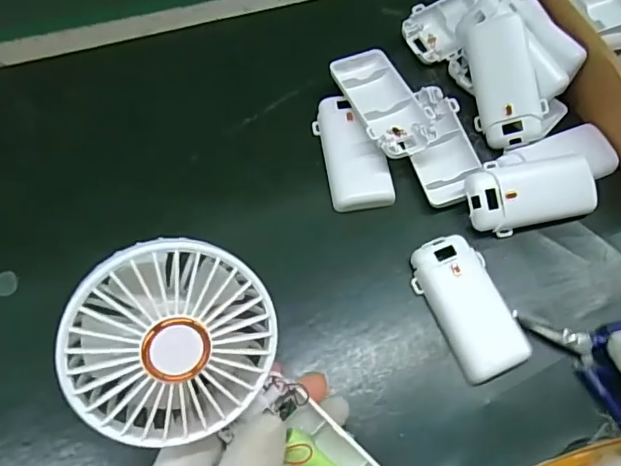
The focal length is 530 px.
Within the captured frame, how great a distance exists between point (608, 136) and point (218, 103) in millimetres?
297

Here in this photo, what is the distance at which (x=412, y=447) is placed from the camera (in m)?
0.308

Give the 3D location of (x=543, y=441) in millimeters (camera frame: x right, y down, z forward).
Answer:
(141, 126, 309)

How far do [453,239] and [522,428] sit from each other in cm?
12.5

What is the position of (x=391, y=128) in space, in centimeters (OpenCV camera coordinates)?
(5.9, -7.6, 38.1)

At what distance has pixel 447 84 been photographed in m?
0.418

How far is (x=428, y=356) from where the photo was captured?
0.329 m

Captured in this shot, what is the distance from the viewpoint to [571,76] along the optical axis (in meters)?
0.373

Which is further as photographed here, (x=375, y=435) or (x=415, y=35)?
(x=415, y=35)

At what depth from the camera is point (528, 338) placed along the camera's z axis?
1.074 ft

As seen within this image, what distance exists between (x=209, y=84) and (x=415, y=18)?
17.5cm

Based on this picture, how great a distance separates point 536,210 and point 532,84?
0.095m

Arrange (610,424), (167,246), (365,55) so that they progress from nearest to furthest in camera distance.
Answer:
1. (167,246)
2. (610,424)
3. (365,55)

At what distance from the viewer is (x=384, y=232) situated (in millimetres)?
364

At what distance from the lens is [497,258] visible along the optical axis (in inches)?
13.82

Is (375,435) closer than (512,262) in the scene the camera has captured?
Yes

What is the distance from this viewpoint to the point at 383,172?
0.376 meters

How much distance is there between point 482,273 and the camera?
34.2 centimetres

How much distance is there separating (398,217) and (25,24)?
545 mm

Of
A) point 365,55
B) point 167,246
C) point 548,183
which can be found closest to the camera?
point 167,246

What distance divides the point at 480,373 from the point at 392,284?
3.08 inches

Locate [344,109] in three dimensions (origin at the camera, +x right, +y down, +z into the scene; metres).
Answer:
(0.026, -0.092, 0.390)
